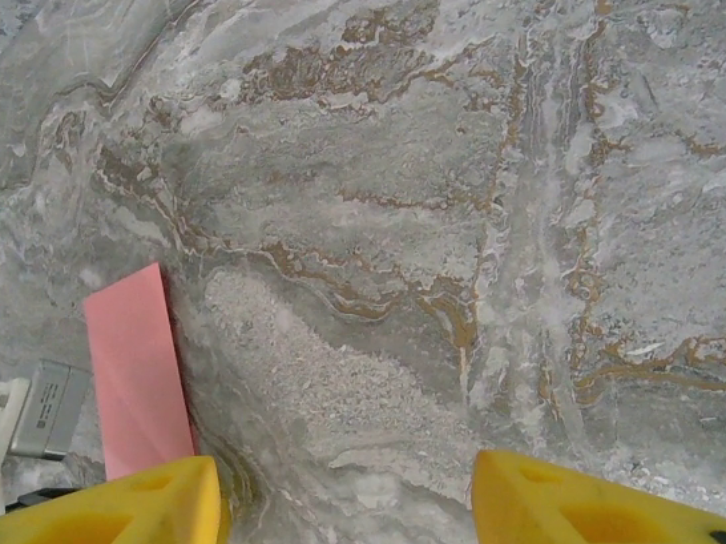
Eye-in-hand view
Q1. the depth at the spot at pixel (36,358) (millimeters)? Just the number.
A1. 428

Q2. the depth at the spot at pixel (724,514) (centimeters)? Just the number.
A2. 15.7

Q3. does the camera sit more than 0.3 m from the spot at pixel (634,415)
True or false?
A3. false

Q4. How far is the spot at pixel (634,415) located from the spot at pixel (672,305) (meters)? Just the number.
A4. 0.038

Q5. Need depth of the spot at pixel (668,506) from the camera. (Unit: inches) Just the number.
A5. 2.8

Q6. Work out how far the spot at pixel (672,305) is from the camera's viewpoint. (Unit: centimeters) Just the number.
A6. 16.7

